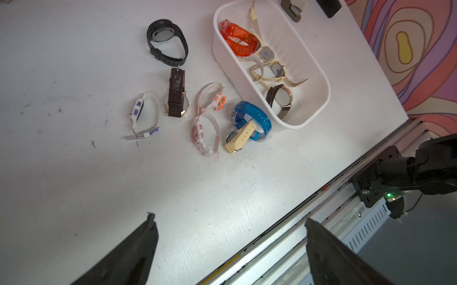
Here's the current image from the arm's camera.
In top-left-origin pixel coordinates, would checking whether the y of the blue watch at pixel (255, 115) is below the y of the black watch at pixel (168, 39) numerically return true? no
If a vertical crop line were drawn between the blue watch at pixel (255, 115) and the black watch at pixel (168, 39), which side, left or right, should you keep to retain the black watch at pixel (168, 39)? left
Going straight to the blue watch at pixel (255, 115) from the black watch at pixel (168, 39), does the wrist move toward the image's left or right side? right
